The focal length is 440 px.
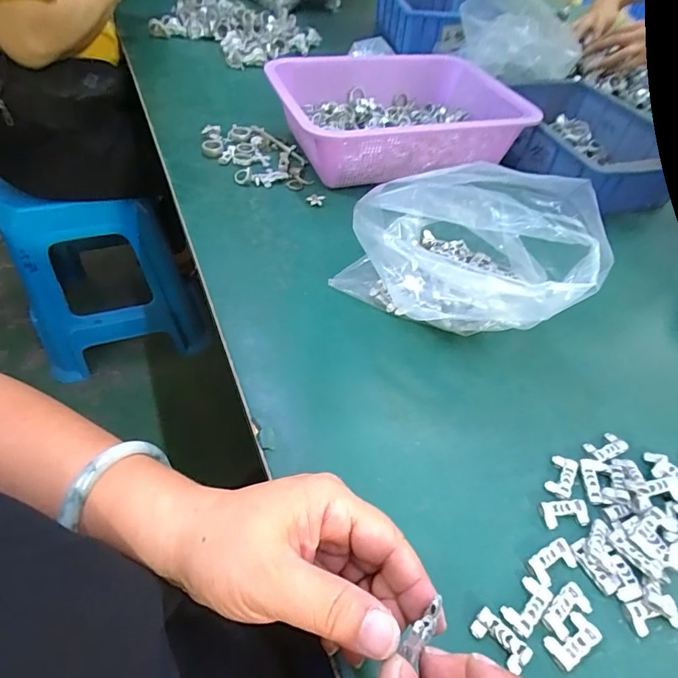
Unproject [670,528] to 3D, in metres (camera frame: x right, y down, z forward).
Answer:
(0.209, 0.119, 0.280)

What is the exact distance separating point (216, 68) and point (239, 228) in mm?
495

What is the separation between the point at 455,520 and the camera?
28.5cm

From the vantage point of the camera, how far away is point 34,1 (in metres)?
0.582

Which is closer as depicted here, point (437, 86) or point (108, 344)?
point (437, 86)

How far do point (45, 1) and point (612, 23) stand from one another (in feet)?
3.023

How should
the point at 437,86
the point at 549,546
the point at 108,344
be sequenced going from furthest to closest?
the point at 108,344 > the point at 437,86 > the point at 549,546

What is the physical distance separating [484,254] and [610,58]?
650 mm

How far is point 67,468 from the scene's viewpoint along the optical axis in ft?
0.740

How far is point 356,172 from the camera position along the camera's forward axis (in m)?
0.524

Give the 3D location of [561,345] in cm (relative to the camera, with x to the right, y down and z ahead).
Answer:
(20.1, 0.6, 40.1)

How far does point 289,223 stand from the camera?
48.8cm

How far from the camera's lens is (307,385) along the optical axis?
34.4 centimetres

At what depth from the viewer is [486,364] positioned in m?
0.374

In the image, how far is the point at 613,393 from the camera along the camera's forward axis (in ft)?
1.197

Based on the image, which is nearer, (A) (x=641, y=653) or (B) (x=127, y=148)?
(A) (x=641, y=653)

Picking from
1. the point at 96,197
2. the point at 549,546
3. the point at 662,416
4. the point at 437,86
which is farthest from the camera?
the point at 96,197

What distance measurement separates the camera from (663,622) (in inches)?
10.01

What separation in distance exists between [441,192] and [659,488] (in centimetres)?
27.1

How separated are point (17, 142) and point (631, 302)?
1025 millimetres

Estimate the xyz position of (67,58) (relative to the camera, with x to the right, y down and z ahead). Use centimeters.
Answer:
(-42.8, -44.3, 70.2)

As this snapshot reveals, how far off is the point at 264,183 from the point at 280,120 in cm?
18.2

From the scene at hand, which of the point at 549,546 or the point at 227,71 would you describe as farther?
the point at 227,71
